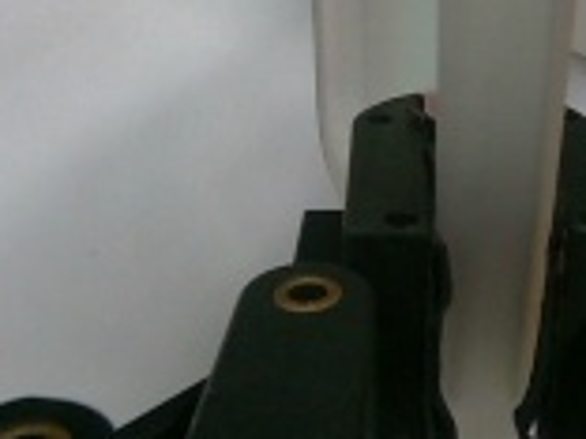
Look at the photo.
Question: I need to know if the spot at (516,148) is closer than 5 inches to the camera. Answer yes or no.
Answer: yes

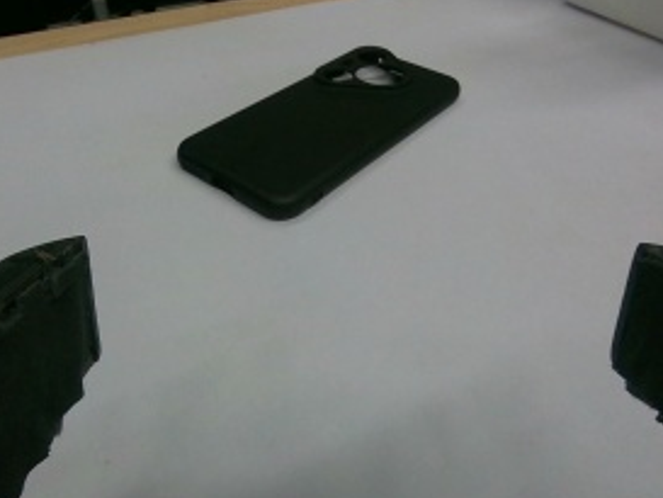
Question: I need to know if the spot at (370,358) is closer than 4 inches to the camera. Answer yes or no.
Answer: no

